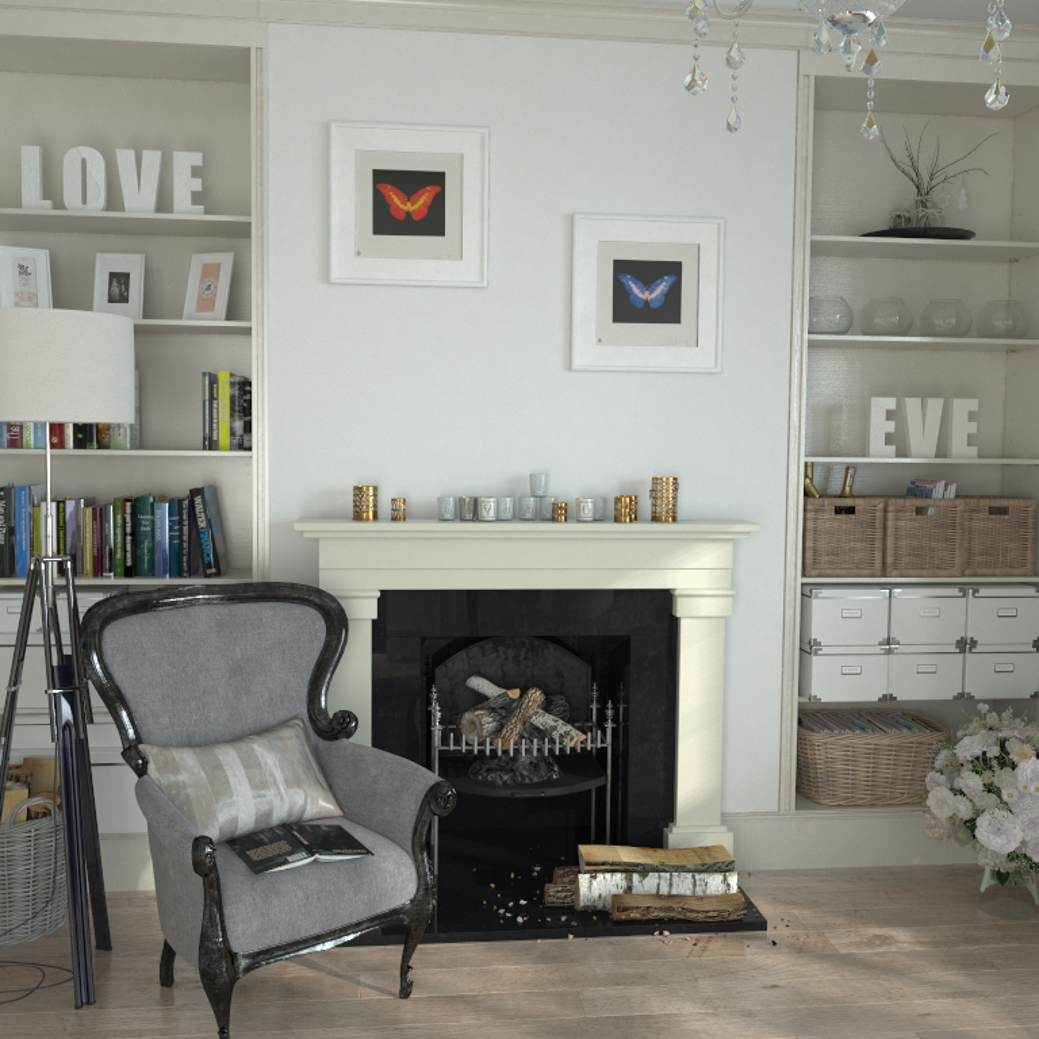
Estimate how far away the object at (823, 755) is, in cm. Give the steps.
Opposite edges: (823, 709), (823, 802)
Actual size ≈ 32.9 cm
Apparent size = 802 - 709 = 93 px
Focal length ≈ 1200 px
Distance from the camera = focal length * actual size / apparent size = 1200 * 32.9 / 93 = 424.5 cm
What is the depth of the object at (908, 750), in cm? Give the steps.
Opposite edges: (909, 710), (918, 803)
Actual size ≈ 33.3 cm
Apparent size = sqrt((918 - 909)^2 + (803 - 710)^2) = 93 px
Distance from the camera = focal length * actual size / apparent size = 1200 * 33.3 / 93 = 429.7 cm
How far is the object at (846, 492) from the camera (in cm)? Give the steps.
Opposite edges: (813, 464), (806, 573)
Actual size ≈ 37.9 cm
Apparent size = sqrt((813 - 806)^2 + (573 - 464)^2) = 109 px
Distance from the camera = focal length * actual size / apparent size = 1200 * 37.9 / 109 = 417.2 cm
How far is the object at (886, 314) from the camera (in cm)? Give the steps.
Opposite edges: (860, 316), (912, 316)
Actual size ≈ 18.0 cm
Apparent size = 912 - 860 = 52 px
Distance from the camera = focal length * actual size / apparent size = 1200 * 18.0 / 52 = 415.4 cm
